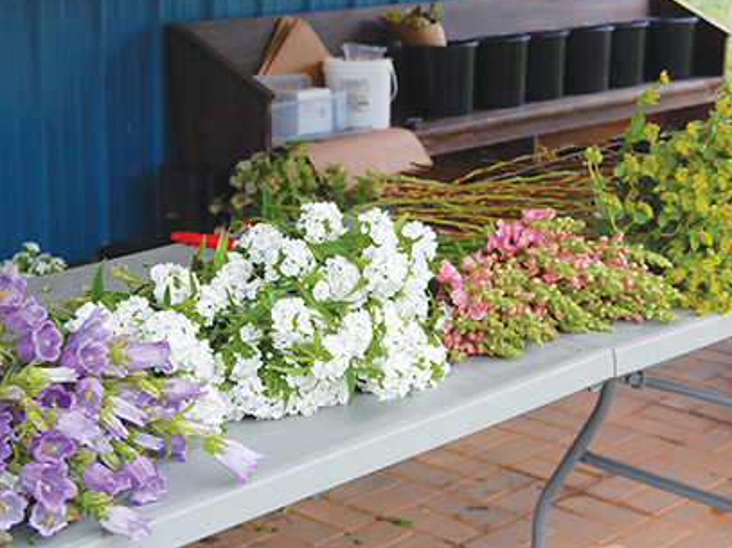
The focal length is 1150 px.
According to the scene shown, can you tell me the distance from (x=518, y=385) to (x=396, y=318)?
0.23 m

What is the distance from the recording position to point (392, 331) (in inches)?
68.6

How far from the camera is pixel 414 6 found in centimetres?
570

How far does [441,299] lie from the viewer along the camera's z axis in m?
1.96

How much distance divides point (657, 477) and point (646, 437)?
106cm

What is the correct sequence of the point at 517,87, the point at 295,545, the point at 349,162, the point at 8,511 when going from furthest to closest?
the point at 517,87
the point at 349,162
the point at 295,545
the point at 8,511

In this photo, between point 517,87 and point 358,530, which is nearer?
point 358,530

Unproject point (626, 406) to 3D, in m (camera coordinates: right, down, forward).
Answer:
(0.95, 0.49, 4.16)

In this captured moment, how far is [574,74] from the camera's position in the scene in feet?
19.9

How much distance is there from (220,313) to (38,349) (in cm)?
36

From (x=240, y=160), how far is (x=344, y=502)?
5.74 ft

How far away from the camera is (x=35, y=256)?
4238 millimetres

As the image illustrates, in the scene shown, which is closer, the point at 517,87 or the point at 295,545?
the point at 295,545

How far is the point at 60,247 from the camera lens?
473 centimetres

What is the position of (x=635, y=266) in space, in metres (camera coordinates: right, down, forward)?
(0.51, -0.01, 2.15)

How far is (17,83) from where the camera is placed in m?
4.46

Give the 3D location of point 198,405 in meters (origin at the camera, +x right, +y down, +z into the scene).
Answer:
(-0.23, 0.18, 1.58)

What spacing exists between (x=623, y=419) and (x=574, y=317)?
2.13 m

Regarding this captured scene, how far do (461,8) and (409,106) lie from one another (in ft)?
2.66

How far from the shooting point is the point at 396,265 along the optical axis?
5.72 ft

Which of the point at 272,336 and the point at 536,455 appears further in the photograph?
the point at 536,455

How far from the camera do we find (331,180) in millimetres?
4364

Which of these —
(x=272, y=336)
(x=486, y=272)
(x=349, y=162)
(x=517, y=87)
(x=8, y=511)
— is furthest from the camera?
(x=517, y=87)
